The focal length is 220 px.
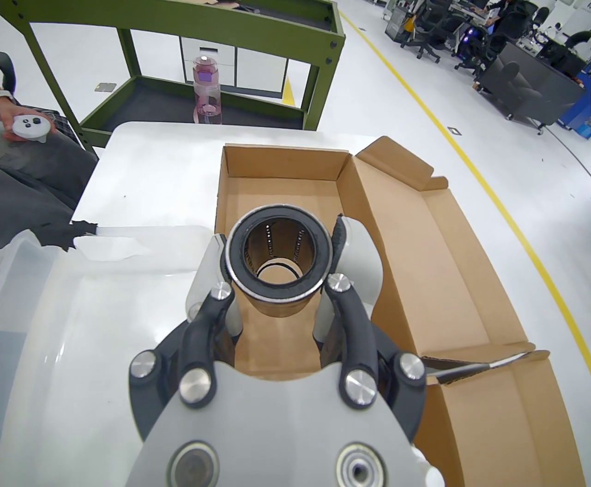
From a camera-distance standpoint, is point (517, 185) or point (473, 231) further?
point (517, 185)

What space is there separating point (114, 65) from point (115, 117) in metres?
1.591

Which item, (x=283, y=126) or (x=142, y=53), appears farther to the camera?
(x=142, y=53)

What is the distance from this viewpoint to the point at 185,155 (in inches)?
16.45

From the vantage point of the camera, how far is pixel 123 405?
22.3 cm

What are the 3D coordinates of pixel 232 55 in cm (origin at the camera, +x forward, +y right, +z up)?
(153.3, -39.9, 128.6)

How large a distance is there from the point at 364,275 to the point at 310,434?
66 millimetres

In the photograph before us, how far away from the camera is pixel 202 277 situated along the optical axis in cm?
10.0

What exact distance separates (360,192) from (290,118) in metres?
0.613

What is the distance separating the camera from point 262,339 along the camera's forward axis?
0.894ft

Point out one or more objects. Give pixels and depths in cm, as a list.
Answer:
- hollow steel bearing [278,291]: 10.1 cm

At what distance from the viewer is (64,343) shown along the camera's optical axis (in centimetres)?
24.1

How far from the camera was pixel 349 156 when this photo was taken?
37.9cm

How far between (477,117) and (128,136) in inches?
124.40

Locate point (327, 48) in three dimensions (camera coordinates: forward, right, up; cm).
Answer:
(38.9, 7.3, 34.2)

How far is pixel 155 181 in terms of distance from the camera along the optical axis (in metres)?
0.378

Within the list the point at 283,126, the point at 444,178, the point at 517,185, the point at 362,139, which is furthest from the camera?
the point at 517,185

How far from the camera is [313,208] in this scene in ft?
1.266
